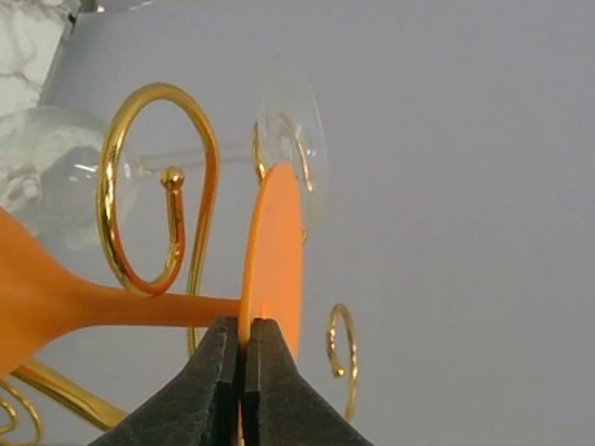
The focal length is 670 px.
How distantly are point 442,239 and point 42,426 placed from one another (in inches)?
13.21

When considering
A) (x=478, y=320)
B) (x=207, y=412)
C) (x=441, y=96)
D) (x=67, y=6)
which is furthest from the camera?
(x=67, y=6)

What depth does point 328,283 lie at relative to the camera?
1.631ft

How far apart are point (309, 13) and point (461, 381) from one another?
1.199 ft

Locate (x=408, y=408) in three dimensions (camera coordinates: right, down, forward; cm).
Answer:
(7.2, 12.1, 43.7)

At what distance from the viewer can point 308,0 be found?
632 mm

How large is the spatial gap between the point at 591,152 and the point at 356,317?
0.657 ft

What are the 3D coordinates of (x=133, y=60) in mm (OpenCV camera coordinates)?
(-166, -163, 675)

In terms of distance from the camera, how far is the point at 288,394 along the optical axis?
0.095 metres

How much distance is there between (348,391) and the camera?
450 millimetres

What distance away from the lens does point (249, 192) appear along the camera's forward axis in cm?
55.9

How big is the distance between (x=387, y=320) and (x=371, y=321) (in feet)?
0.036

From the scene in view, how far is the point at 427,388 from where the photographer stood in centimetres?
43.9

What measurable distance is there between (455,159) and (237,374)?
425 mm

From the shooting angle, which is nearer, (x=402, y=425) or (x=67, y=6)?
(x=402, y=425)

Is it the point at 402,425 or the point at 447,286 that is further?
the point at 447,286

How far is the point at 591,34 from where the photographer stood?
0.514 m

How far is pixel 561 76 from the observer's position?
507mm

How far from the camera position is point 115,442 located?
0.077 meters

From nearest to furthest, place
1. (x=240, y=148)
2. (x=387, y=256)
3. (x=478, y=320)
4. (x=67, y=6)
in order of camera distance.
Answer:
(x=478, y=320) < (x=387, y=256) < (x=240, y=148) < (x=67, y=6)

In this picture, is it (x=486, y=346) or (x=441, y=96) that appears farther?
(x=441, y=96)

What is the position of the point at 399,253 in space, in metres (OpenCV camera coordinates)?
(0.073, 0.023, 0.489)

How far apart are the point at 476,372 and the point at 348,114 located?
0.775 ft
